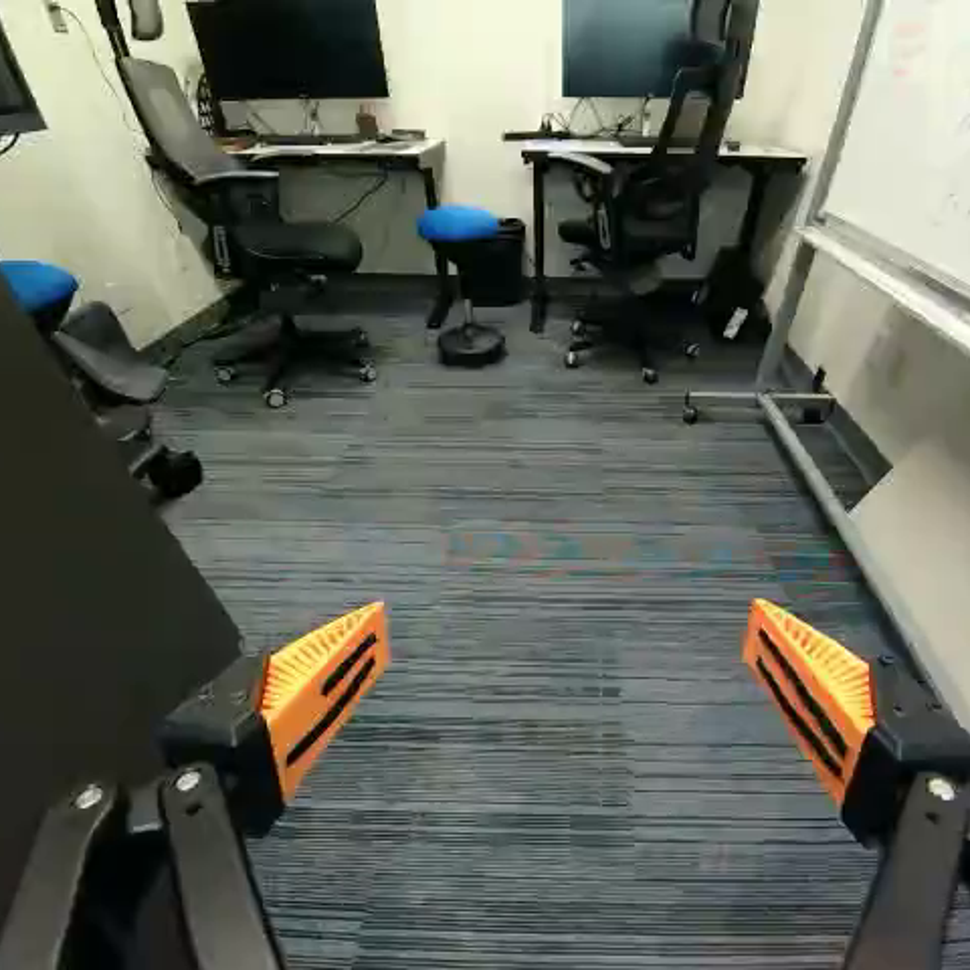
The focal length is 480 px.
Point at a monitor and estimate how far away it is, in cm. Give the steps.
Position in the image: (265, 49)
Edges: (201, 50), (380, 50)
Size in the image = 380 − 201 = 179 px
Physical size ≈ 79.8 cm
Distance from the camera = focal length × physical size / size in the image = 480 × 79.8 / 179 = 214.0 cm
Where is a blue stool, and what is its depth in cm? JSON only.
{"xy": [459, 231], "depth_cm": 183.6}
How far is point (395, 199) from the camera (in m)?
2.66
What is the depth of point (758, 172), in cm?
241.3
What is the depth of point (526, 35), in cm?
219.6
